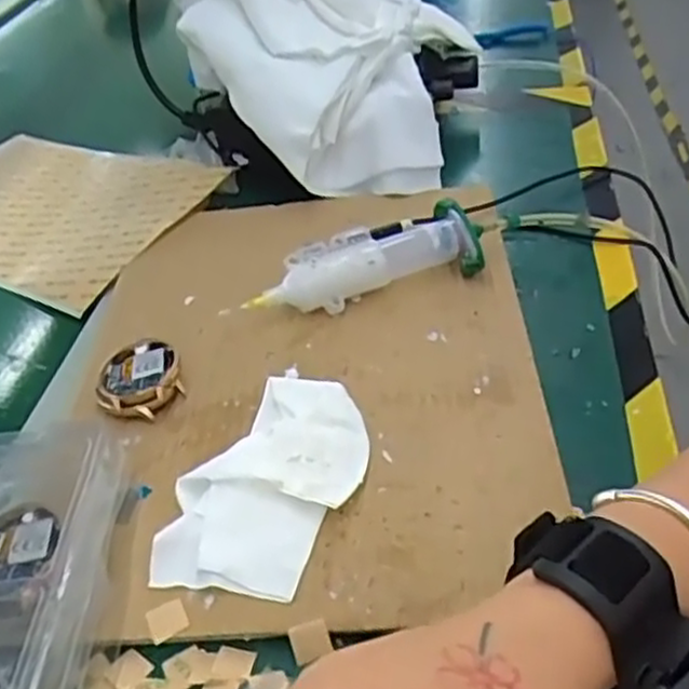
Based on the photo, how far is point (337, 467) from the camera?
36.5 cm

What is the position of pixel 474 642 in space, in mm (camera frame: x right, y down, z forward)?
(38, 86, 229)

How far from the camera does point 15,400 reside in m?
0.467

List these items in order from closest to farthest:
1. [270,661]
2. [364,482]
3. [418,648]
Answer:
[418,648] < [270,661] < [364,482]

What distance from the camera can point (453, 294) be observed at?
1.549ft

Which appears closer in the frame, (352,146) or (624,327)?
(624,327)

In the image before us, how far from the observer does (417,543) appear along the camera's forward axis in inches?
13.42

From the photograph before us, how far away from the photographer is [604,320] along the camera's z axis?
0.446 meters

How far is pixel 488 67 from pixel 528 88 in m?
0.041

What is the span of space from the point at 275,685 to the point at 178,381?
172 mm

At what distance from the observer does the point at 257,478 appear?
359 millimetres

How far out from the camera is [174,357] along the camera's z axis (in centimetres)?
42.6

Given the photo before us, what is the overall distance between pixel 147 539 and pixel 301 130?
0.299 metres

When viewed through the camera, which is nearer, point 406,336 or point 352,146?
point 406,336

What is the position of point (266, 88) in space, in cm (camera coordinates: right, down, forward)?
(-5.5, -18.2, 55.0)

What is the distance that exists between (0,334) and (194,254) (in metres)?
0.137

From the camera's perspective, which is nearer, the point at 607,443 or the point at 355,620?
the point at 355,620

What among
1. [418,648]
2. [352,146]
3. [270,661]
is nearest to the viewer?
[418,648]

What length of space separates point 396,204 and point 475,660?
381 mm

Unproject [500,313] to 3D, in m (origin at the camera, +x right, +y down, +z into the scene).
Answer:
(0.090, -0.018, 0.451)

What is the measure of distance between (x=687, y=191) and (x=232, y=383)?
168.1 centimetres

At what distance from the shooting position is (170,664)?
1.059 ft

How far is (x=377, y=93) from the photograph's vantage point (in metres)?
0.560
